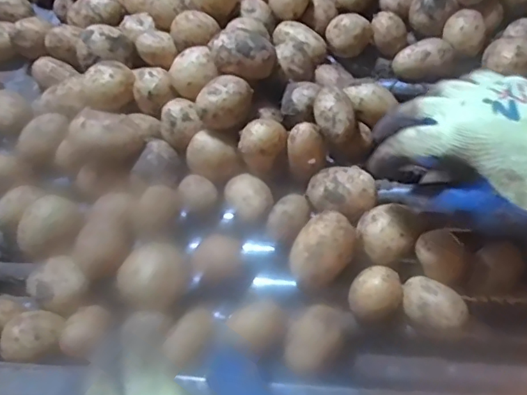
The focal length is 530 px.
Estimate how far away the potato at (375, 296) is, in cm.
40.7
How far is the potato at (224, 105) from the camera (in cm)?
45.8
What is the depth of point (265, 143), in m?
0.432
